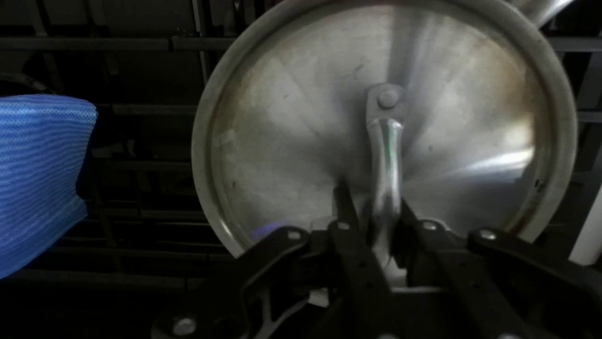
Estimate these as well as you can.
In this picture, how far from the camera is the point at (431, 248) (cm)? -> It's 10.9 centimeters away.
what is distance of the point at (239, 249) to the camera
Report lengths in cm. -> I'd say 19.9 centimeters.
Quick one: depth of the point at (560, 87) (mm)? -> Its depth is about 153 millimeters.
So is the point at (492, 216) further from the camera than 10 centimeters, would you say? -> Yes
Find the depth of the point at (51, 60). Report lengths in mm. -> I'd estimate 277 millimeters.
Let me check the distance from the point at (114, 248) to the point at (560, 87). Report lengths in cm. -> Around 39.2 centimeters.
